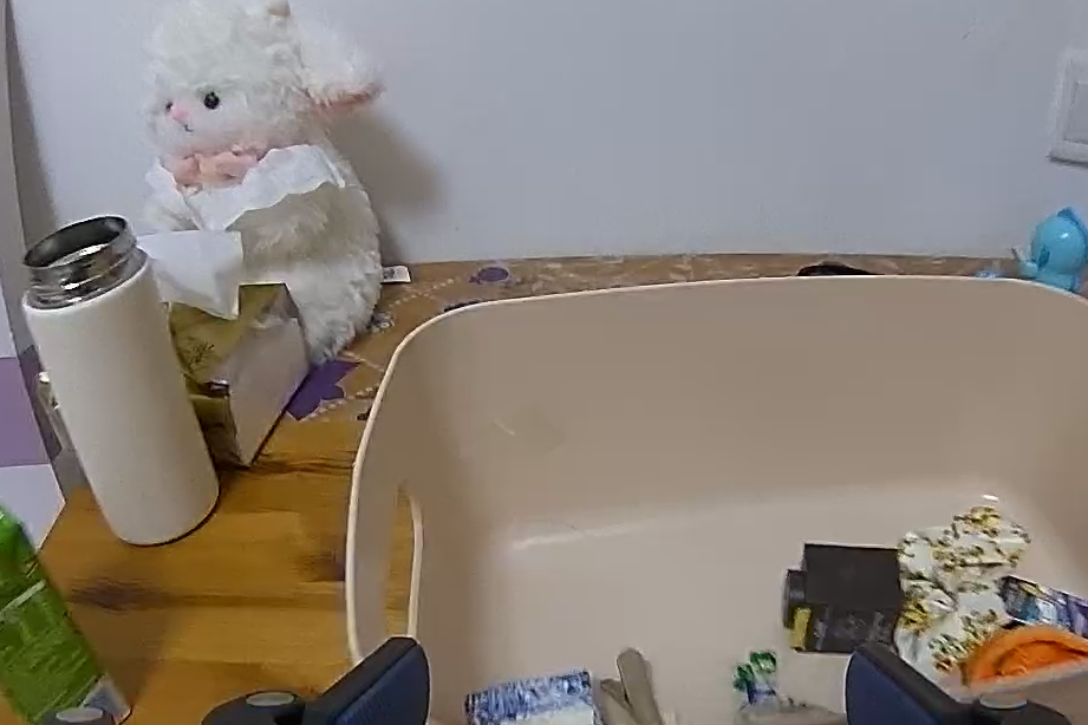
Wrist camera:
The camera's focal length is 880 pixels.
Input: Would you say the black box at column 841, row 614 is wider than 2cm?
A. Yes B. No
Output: A
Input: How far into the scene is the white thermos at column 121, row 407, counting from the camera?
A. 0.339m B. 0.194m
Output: A
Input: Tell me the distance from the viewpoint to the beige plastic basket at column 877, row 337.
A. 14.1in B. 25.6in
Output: A
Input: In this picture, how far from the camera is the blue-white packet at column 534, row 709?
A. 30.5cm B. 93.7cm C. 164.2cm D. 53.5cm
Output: A
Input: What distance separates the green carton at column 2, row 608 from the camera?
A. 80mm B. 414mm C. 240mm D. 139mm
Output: C
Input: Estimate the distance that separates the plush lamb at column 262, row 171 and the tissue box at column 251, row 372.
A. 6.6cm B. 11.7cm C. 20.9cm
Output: B
